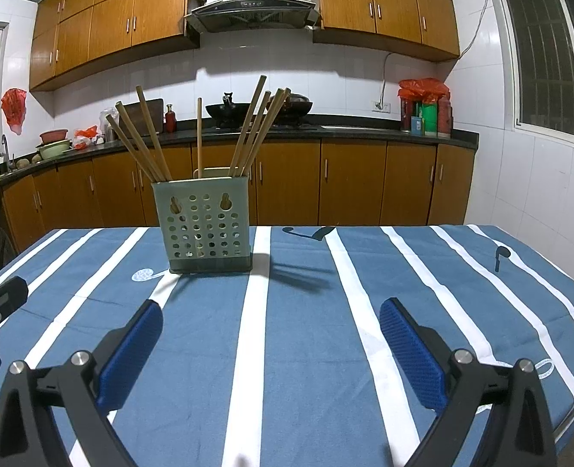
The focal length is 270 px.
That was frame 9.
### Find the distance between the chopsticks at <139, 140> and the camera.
approximately 26 cm

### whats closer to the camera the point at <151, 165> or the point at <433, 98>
the point at <151, 165>

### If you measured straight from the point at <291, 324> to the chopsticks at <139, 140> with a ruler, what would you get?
approximately 27 cm

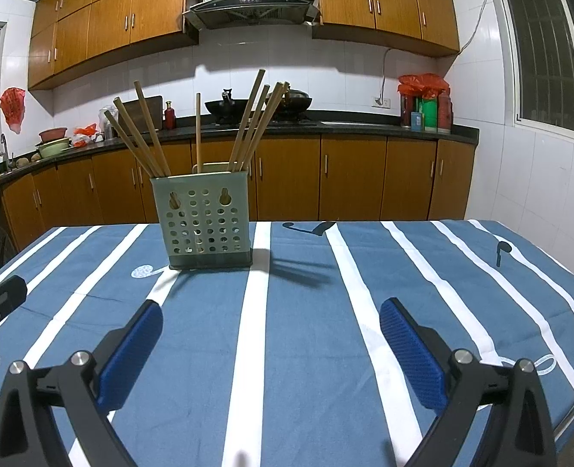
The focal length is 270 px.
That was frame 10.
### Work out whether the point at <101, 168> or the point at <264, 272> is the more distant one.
the point at <101, 168>

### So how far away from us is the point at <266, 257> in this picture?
approximately 41 cm

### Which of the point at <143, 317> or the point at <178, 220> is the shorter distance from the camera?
the point at <143, 317>

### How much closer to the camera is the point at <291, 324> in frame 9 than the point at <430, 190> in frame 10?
129 cm

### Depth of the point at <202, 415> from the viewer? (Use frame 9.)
approximately 17 cm

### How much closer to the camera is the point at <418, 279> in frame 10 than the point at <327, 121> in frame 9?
153 cm

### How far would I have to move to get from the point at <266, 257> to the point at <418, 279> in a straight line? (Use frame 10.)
approximately 23 cm

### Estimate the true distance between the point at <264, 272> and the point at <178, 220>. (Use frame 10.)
approximately 14 cm

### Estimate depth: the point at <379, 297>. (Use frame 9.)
approximately 33 cm

